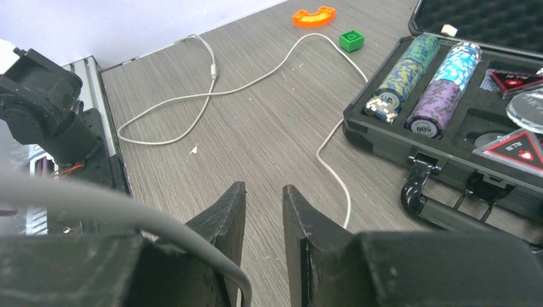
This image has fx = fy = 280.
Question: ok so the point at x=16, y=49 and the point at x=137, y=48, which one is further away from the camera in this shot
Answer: point at x=137, y=48

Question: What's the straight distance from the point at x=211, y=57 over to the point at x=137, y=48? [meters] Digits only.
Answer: 0.231

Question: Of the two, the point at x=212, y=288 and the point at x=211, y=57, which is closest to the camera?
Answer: point at x=212, y=288

